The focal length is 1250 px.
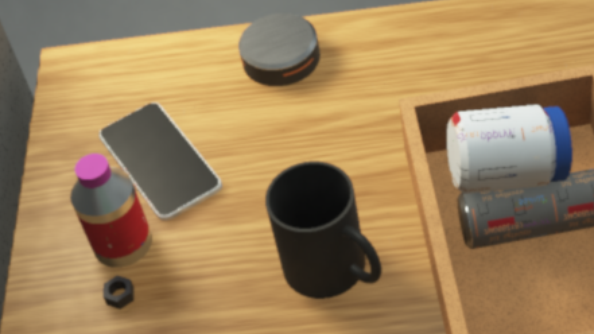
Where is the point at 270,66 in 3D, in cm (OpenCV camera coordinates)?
(-2.8, -10.5, 130.5)

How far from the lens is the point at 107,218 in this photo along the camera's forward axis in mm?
1151

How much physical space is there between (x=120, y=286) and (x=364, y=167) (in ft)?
0.862

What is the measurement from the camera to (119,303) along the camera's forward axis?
1170 mm

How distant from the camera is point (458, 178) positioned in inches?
43.33

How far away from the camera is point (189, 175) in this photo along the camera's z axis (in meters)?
1.258

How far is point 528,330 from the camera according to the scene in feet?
3.591

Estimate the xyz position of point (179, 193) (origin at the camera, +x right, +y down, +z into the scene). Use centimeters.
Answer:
(-11.6, 2.6, 124.5)

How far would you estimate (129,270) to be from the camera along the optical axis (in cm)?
120.4

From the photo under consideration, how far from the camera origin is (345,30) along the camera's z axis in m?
1.372

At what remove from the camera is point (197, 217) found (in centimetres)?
123.3

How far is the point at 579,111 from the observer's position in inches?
47.90

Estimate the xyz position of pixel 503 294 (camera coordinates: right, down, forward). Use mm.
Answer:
(186, 115, 1122)
